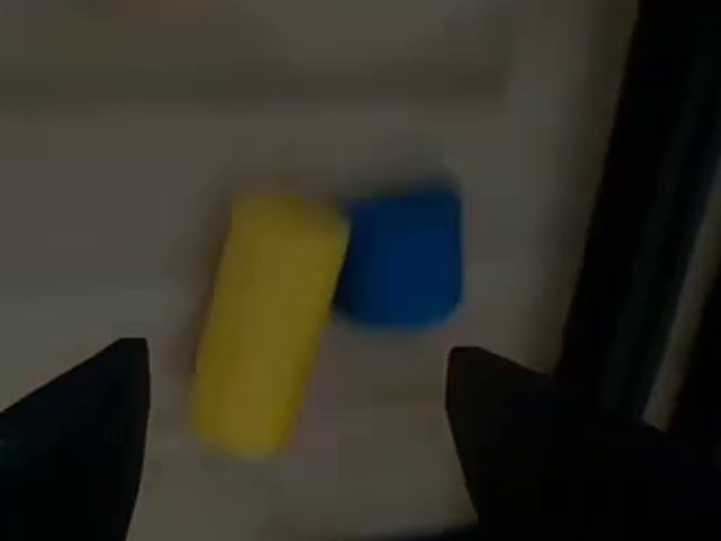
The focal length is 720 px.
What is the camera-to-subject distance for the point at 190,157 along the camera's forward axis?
0.577 ft

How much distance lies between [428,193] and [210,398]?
8.0 centimetres

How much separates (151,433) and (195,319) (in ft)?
0.130

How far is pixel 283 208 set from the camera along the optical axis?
0.586ft

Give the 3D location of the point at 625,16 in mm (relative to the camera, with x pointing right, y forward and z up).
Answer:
(72, 210, 70)

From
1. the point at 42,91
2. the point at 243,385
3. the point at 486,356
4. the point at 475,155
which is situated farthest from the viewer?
the point at 475,155

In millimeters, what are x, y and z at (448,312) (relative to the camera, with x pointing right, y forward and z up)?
(23, 206, -11)

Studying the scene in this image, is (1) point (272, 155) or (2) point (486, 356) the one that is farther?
(1) point (272, 155)

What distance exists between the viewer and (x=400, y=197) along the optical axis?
0.650ft

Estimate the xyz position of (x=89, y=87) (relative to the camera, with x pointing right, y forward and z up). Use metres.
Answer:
(-0.063, 0.159, 0.043)

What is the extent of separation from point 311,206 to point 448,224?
0.122 feet

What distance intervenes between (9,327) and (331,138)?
9.8 cm

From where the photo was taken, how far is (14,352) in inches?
7.02

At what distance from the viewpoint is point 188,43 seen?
164 millimetres

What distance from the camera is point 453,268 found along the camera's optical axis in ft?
0.662

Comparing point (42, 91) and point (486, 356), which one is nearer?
point (486, 356)

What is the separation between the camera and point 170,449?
211mm

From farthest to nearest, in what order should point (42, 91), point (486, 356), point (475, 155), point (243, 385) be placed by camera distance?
point (475, 155) → point (243, 385) → point (42, 91) → point (486, 356)

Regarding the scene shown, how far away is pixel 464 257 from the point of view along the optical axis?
22.4 centimetres

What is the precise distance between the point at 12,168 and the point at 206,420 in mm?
80

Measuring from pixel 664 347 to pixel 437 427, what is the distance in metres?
0.077

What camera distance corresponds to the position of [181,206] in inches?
7.11

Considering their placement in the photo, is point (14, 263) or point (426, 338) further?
point (426, 338)
